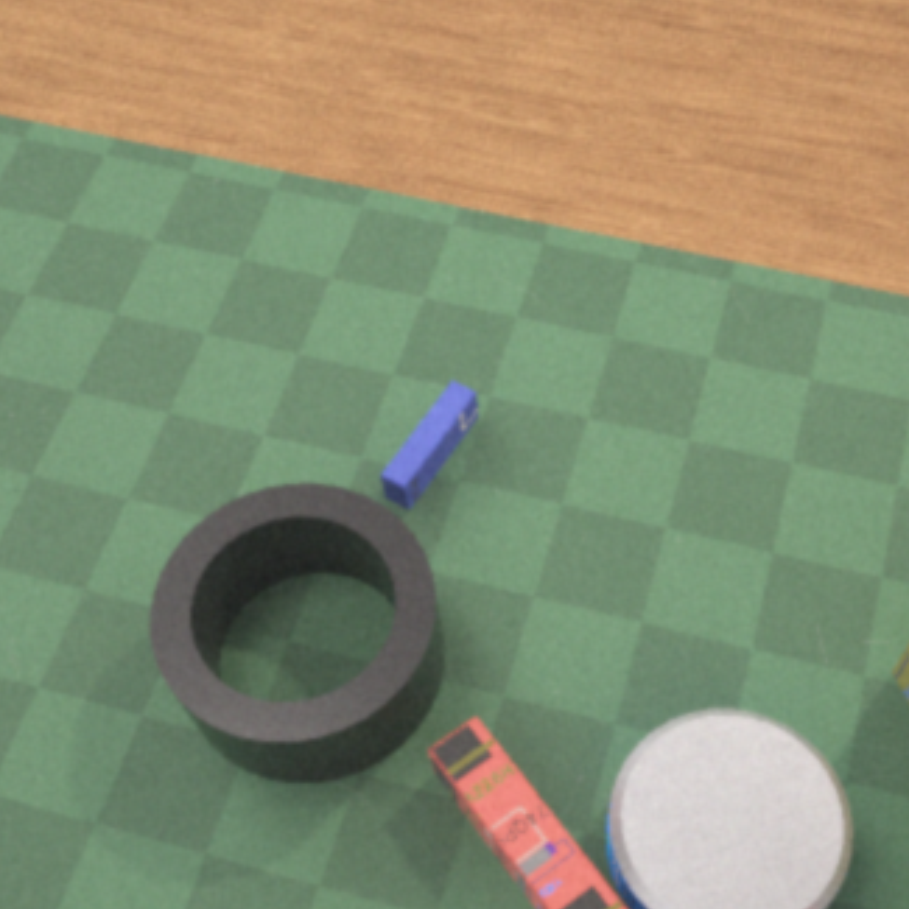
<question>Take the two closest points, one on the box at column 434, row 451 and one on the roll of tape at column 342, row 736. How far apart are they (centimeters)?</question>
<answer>2.3 centimeters</answer>
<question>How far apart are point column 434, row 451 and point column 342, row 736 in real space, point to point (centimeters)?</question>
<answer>13.9 centimeters</answer>
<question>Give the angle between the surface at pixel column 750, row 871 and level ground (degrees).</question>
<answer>0 deg</answer>
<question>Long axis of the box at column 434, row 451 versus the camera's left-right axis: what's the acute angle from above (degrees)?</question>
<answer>57 deg</answer>
